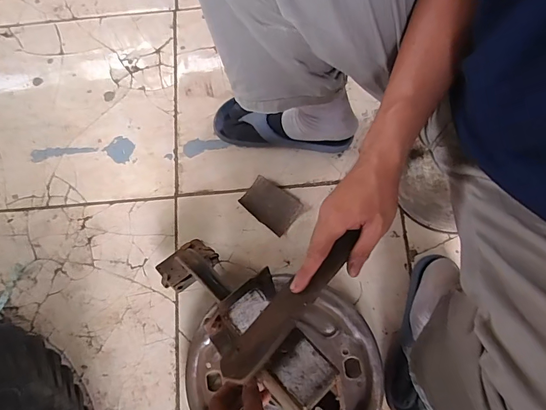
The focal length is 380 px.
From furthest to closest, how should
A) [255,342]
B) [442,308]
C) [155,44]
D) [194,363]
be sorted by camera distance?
[155,44]
[194,363]
[442,308]
[255,342]

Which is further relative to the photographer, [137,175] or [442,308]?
[137,175]

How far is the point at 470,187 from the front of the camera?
0.414m

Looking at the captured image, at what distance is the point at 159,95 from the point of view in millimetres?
760

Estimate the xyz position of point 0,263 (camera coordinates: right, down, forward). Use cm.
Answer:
(-49.9, 10.8, 69.7)

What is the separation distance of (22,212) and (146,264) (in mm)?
264

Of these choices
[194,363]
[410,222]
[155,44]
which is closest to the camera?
[194,363]

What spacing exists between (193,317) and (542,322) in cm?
51.9

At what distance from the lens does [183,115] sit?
29.46 inches

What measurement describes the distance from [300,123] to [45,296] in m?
0.543

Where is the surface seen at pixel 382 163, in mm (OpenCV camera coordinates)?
(113, -42, 395)

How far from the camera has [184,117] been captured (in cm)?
74.7

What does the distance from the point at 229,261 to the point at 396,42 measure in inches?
17.28

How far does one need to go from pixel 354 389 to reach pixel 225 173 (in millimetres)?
430

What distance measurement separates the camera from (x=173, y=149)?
2.404 feet

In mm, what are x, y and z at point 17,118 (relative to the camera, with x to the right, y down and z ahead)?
(-513, -174, 764)

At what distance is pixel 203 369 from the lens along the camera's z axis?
62.2 centimetres

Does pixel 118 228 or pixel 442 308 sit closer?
pixel 442 308

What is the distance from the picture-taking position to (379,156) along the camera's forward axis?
39.6 cm

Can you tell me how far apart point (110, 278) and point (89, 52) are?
0.467 m

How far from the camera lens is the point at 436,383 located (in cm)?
40.3

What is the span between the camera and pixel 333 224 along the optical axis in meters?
0.395
